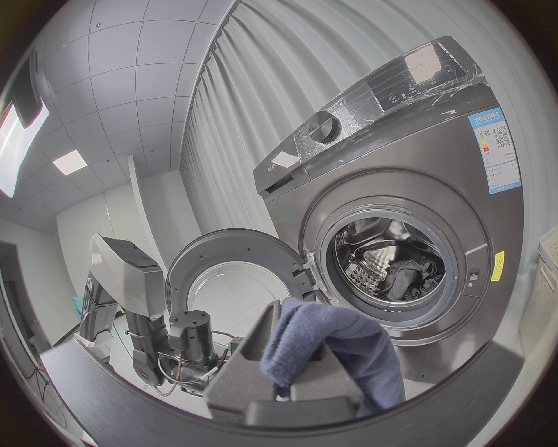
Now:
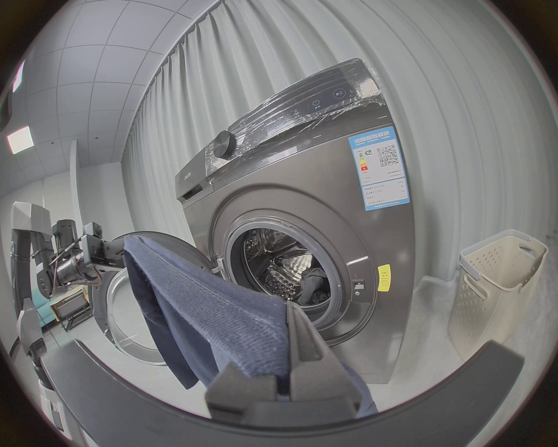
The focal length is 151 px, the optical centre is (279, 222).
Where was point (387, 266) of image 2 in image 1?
[502, 254]
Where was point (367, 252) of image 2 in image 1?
[487, 239]
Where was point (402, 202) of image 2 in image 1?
moved
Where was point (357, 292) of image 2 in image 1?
[470, 283]
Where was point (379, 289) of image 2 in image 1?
[492, 279]
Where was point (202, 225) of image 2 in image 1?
[291, 219]
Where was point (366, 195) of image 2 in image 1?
[489, 178]
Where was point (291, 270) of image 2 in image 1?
[372, 264]
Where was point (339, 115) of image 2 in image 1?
[455, 92]
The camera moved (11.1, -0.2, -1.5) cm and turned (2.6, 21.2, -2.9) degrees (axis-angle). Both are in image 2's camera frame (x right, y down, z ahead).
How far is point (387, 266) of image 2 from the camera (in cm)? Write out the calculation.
In image 1: (502, 254)
Lens distortion: too large to triangulate
Depth ≈ 21.0 cm
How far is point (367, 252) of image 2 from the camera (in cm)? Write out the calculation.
In image 1: (487, 239)
Lens distortion: too large to triangulate
Depth ≈ 22.4 cm
